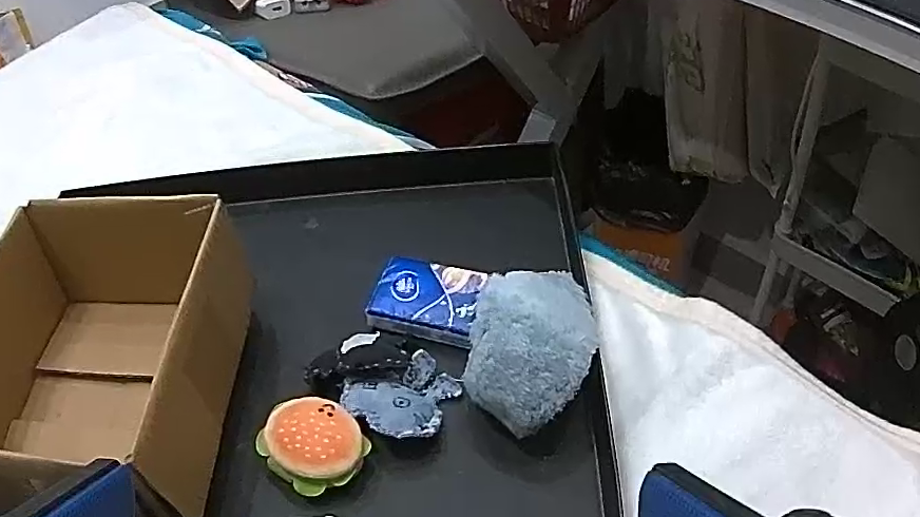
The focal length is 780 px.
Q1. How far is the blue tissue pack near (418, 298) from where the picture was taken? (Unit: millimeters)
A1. It's roughly 487 mm from the lens.

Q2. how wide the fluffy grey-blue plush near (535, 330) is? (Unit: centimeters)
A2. It measures about 6.3 cm.

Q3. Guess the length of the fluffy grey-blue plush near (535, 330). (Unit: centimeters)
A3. Probably 8.9 cm.

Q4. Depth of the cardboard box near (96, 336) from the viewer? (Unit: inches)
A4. I'd say 20.2 in.

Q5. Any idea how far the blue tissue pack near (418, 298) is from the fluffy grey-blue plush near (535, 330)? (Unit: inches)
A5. About 4.3 in.

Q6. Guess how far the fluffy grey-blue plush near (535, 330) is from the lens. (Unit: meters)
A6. The depth is 0.393 m.

